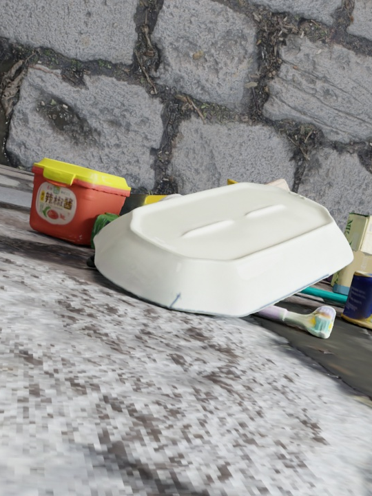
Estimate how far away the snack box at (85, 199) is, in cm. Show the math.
Endpoints: (31, 168), (130, 194)
Real span ≈ 11.0 cm
Span in pixels = √((130 − 31)² + (194 − 168)²) = 102 px
Focal length ≈ 630 px
Distance = focal length × real span / span in pixels = 630 × 11.0 / 102 = 67.9 cm
